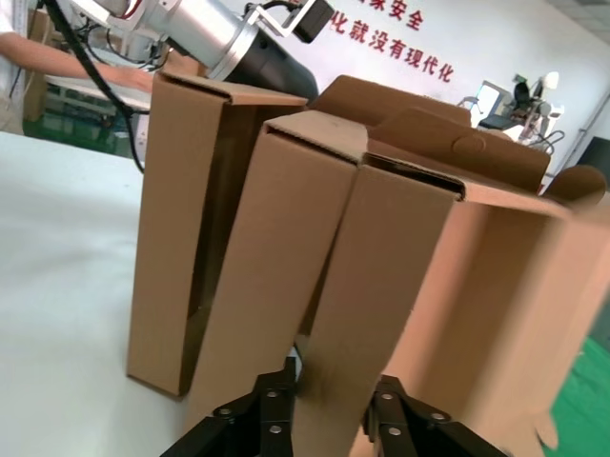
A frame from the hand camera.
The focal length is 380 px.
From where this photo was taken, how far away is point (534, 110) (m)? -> Point (534, 110) appears at a camera distance of 2.816 meters.
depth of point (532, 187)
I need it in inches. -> In camera coordinates, point (532, 187) has a depth of 12.6 inches.
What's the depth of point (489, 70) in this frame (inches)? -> Relative to the camera, point (489, 70) sits at a depth of 232.5 inches.
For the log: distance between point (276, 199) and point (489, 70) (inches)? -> Between point (276, 199) and point (489, 70), the distance is 272.2 inches.
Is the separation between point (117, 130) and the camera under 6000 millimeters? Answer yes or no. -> Yes
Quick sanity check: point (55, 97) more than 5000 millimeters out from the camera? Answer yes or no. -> No
